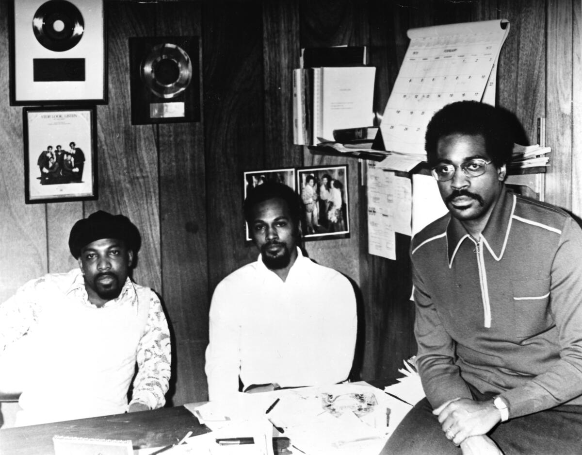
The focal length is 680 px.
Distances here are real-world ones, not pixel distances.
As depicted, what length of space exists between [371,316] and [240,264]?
24.3 inches

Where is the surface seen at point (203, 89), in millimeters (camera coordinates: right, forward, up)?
(-337, 2607, 530)

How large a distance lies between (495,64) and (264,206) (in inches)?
39.9

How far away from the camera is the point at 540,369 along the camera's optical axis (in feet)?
5.43

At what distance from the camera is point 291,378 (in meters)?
2.57

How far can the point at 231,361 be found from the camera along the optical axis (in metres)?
2.52

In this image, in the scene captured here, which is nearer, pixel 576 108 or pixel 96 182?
pixel 576 108

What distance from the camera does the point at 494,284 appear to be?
67.1 inches

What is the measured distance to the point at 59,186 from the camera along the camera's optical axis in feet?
8.06

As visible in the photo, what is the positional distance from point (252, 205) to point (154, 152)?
0.43m

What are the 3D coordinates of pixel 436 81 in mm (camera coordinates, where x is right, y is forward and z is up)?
(484, 2250, 484)

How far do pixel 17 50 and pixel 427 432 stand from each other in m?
1.82

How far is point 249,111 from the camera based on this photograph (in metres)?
2.69

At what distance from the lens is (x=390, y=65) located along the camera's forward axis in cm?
269

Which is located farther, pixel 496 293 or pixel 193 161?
pixel 193 161

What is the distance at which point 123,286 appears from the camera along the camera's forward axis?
242 cm

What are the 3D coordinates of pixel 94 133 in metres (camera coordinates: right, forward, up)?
(-0.72, 2.48, 0.34)

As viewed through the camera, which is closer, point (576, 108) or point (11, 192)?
point (576, 108)

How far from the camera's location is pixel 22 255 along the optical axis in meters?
2.45

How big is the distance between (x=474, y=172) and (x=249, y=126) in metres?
1.22

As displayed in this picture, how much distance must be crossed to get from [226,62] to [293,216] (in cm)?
65
